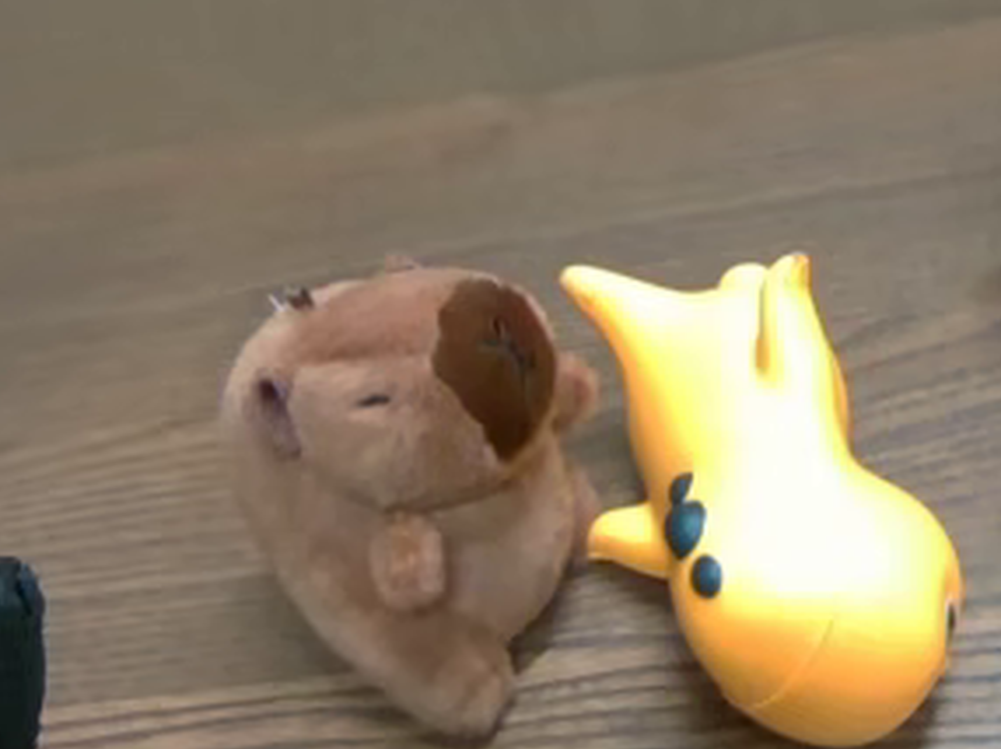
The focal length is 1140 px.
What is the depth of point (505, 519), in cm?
27.3
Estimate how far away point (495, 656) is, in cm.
27.8
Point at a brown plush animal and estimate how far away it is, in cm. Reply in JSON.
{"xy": [404, 400], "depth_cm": 24.7}
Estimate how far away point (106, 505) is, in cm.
37.5
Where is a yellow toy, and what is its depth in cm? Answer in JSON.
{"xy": [799, 551], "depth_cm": 23.9}
